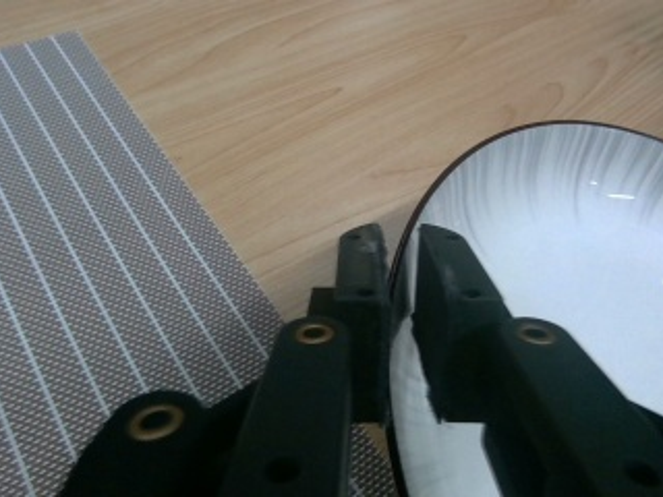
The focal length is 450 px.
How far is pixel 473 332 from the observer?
0.075 metres

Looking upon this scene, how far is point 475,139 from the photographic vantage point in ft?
0.742

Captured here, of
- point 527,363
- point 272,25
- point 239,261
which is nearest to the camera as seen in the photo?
point 527,363

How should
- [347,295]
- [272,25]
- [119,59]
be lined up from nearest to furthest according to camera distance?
1. [347,295]
2. [119,59]
3. [272,25]

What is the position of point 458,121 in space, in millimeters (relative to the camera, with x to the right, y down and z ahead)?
(67, -67, 233)

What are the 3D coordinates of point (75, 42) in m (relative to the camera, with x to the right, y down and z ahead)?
(-0.134, -0.108, 0.243)

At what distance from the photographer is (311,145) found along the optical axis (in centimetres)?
21.6

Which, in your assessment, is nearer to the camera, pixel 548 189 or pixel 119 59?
pixel 548 189

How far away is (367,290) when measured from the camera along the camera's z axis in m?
0.086

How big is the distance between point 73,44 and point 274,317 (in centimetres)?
19.0

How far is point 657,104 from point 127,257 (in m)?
0.296

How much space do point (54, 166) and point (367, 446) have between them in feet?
0.564

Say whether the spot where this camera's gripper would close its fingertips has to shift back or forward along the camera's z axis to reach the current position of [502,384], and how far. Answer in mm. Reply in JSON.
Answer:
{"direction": "back", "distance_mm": 47}

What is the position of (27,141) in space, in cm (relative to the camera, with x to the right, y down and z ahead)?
(-13.3, -4.7, 20.5)

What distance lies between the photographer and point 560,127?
18.0cm

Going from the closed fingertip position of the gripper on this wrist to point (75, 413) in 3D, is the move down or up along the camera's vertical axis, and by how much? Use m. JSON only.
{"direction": "down", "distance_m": 0.045}

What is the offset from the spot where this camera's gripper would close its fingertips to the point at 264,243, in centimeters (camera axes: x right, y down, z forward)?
(-4.3, -1.0, 7.2)

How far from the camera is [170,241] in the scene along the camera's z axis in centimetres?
18.2

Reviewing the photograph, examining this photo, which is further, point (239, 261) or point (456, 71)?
point (456, 71)

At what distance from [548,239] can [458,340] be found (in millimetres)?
134

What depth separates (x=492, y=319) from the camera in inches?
2.99

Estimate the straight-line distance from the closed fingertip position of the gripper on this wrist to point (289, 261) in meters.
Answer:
0.076

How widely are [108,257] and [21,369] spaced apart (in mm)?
47

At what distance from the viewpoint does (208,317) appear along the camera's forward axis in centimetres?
16.6

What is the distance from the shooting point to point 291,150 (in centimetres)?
21.4

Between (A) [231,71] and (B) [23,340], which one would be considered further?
(A) [231,71]

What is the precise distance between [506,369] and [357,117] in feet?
0.607
